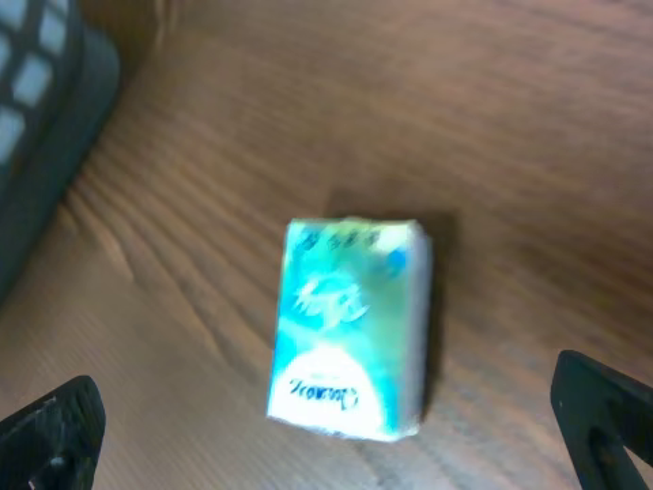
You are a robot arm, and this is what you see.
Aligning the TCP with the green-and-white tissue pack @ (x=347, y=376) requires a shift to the right.
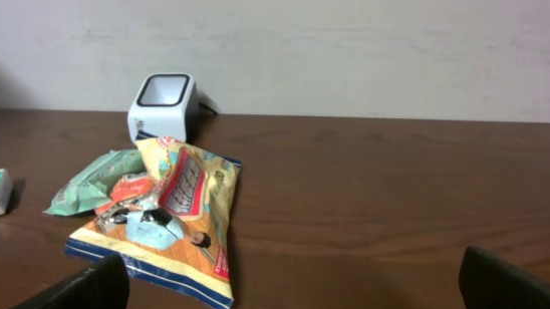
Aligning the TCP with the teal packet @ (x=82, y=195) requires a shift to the left.
